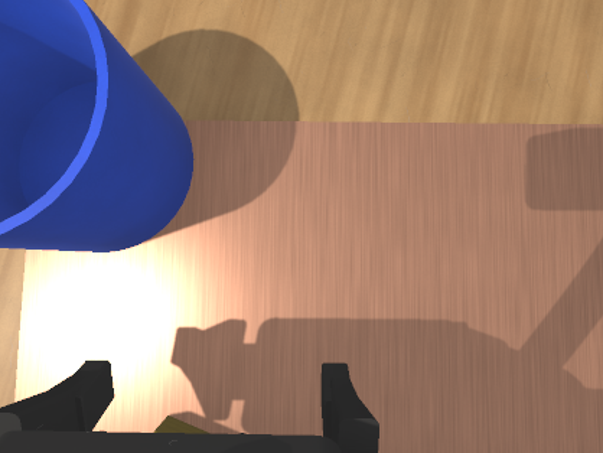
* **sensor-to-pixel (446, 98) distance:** 8 inches
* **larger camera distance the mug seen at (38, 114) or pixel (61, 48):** The mug seen at (38, 114)
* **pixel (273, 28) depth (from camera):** 8 inches
